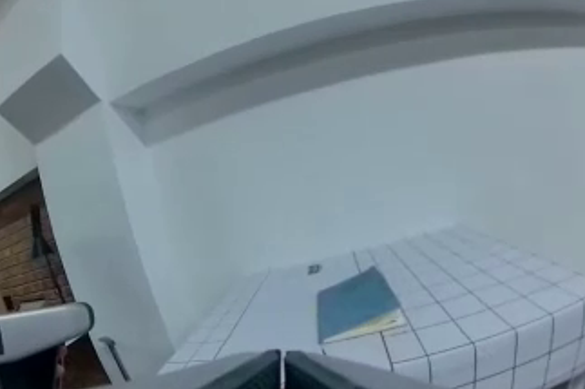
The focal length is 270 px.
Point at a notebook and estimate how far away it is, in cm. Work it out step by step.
Location: (357, 306)
Edge pixels: (317, 312), (393, 296)
Size in pixels = √((393 - 317)² + (312 - 296)²) = 78 px
True size ≈ 15.1 cm
Distance = focal length · true size / size in pixels = 270 · 15.1 / 78 = 52.3 cm
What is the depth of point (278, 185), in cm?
89.2
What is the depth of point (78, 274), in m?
0.84
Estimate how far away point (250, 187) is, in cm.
90.5
